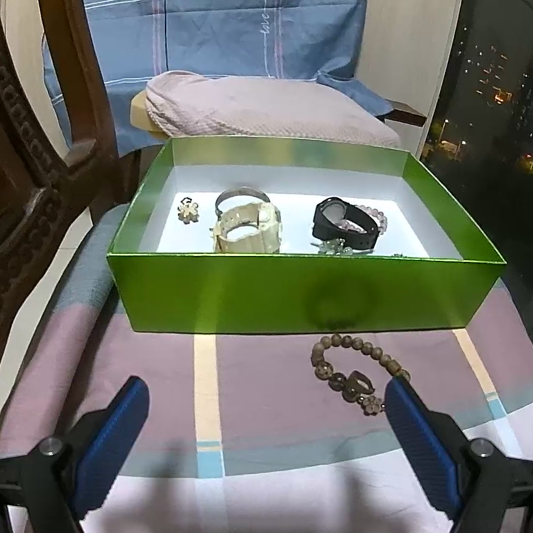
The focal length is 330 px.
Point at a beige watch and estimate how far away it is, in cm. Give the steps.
Location: (260, 215)
Opposite edges: (213, 227), (281, 227)
Apparent size = 281 - 213 = 68 px
Real size ≈ 6.0 cm
Depth = focal length * real size / apparent size = 330 * 6.0 / 68 = 29.1 cm
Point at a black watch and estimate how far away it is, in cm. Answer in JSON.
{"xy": [332, 210], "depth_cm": 31.8}
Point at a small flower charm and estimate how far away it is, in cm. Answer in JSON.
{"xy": [188, 210], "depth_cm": 32.0}
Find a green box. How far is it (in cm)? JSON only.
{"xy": [177, 293], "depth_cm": 20.0}
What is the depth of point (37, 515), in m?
0.045
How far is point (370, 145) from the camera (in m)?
0.334
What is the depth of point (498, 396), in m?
0.201
